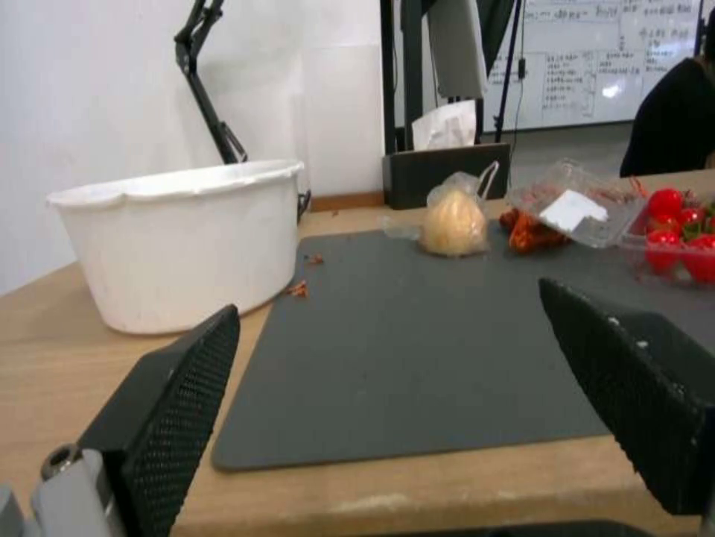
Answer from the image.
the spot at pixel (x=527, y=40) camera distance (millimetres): 2426
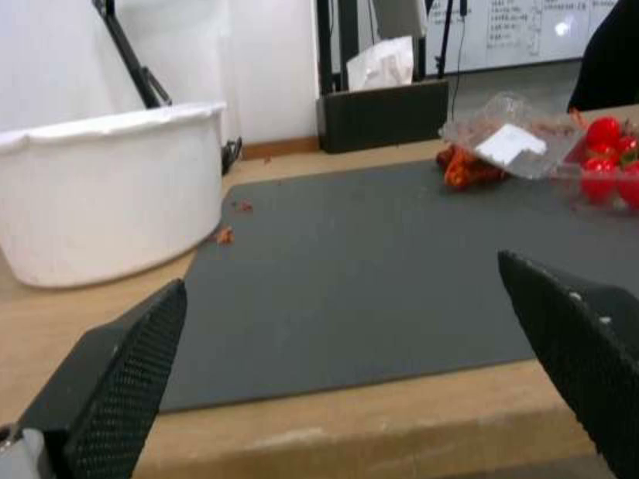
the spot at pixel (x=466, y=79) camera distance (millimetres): 2784
